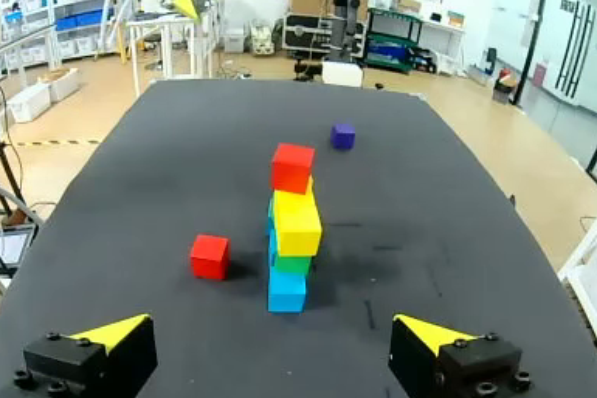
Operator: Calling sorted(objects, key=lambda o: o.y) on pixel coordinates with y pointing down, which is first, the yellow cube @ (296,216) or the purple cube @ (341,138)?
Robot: the purple cube
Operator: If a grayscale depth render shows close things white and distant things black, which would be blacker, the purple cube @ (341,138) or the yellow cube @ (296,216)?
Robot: the purple cube
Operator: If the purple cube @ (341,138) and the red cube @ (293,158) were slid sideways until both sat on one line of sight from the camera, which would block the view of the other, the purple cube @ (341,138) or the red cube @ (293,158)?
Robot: the red cube
